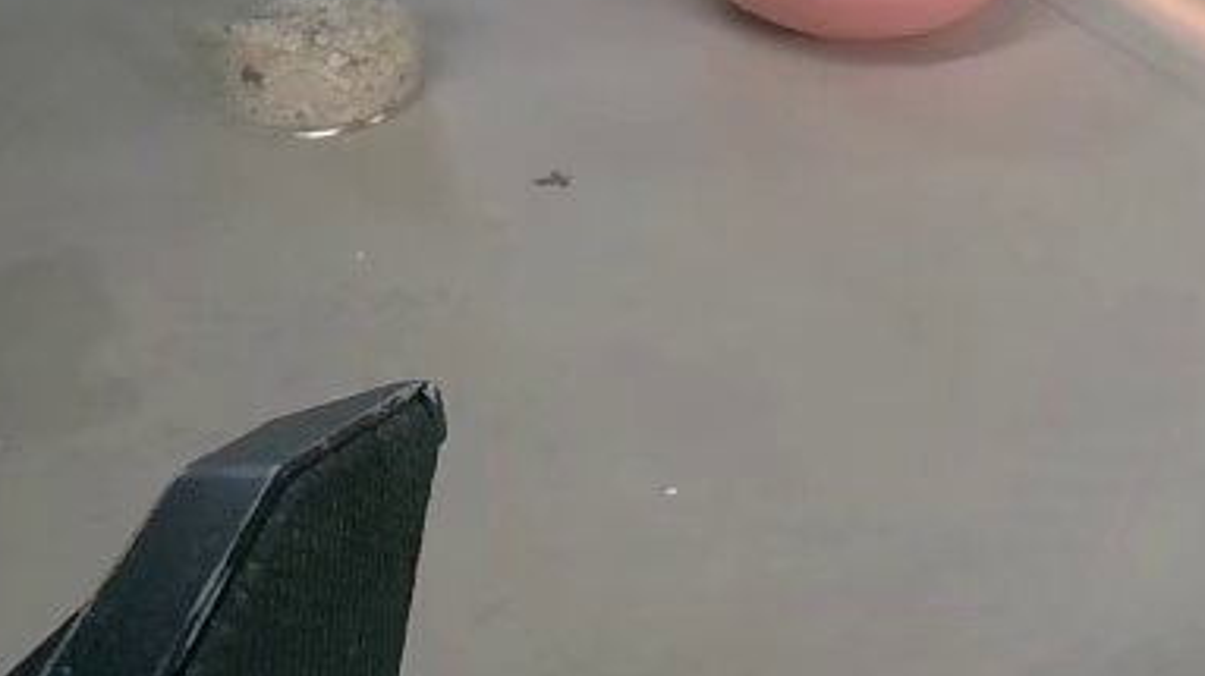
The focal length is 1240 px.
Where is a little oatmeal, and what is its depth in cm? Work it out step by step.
Location: (319, 64)
Edge pixels: (215, 62), (420, 62)
Span in the image = 420 − 215 = 205 px
Actual span ≈ 5.4 cm
Depth = focal length × actual span / span in the image = 1240 × 5.4 / 205 = 32.7 cm
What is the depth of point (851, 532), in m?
0.247
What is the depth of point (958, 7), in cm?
38.7
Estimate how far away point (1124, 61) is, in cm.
42.5
